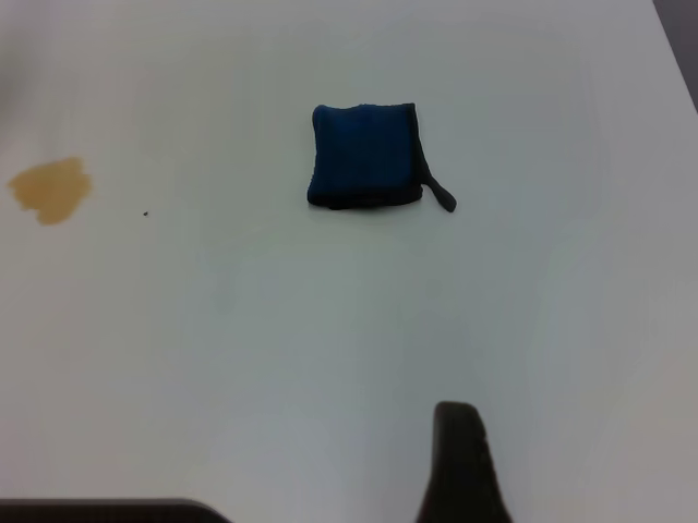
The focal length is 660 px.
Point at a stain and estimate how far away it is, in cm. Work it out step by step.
Pixel: (51, 190)
Endpoints: (22, 206), (86, 174)
Size in pixels = √((86 − 22)² + (206 − 174)²) = 72 px
True size ≈ 6.1 cm
Depth = focal length × true size ÷ size in pixels = 660 × 6.1 ÷ 72 = 55.9 cm
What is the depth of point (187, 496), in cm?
45.8
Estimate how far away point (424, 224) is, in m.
0.575
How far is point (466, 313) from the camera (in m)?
0.529
